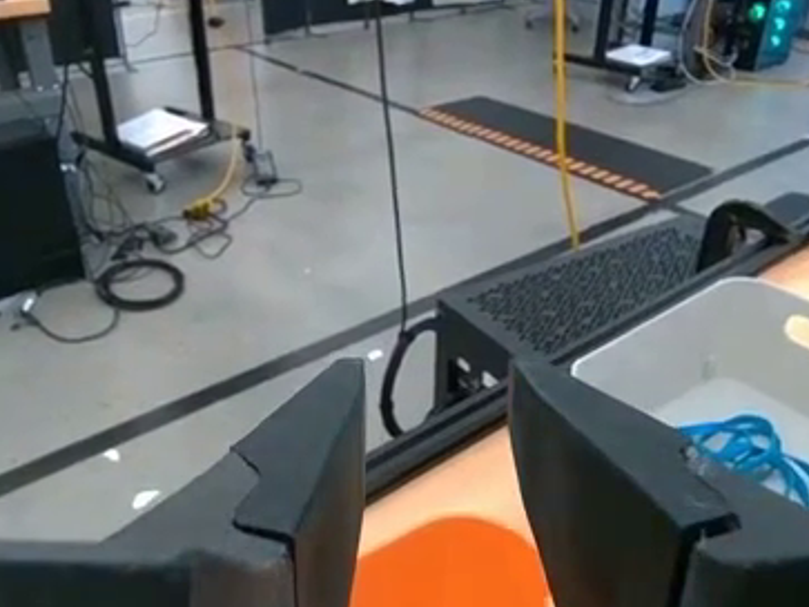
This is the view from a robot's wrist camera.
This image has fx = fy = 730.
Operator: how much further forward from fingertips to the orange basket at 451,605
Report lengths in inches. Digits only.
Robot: 6.2
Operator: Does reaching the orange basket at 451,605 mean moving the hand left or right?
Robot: right
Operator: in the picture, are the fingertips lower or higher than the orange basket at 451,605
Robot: higher
